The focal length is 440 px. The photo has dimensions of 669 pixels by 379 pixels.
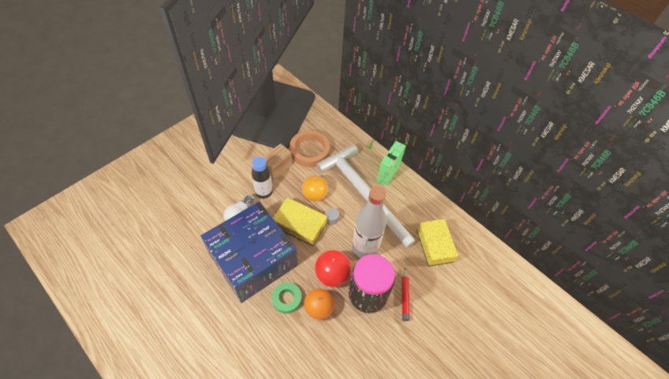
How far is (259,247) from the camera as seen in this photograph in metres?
0.884

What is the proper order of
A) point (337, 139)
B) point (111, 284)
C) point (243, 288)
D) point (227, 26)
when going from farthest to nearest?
point (337, 139)
point (111, 284)
point (243, 288)
point (227, 26)

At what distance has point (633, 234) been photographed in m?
1.078

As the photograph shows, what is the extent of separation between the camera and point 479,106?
3.960ft

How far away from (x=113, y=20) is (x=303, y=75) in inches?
45.65

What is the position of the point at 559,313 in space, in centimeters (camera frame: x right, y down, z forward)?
(47.1, 25.8, 92.4)

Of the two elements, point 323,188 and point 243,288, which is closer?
point 243,288

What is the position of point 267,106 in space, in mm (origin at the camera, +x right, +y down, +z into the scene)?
(-173, -216, 1148)

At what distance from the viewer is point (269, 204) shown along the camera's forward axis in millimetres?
1040

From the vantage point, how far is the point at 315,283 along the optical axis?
0.938 metres

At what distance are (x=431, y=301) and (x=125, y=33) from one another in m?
2.321

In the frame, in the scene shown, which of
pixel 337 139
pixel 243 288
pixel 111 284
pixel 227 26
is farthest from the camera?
pixel 337 139

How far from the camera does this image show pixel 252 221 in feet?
3.003

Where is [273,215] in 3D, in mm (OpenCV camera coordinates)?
(-142, 61, 1023)

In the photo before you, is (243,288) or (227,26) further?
(243,288)

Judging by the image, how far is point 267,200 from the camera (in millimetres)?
1045

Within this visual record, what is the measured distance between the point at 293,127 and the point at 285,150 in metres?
0.121

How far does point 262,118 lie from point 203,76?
405 millimetres

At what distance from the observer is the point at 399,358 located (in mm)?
862

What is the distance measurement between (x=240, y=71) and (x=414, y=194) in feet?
1.613

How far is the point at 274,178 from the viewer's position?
1.076 m

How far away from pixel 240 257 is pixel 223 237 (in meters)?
0.059
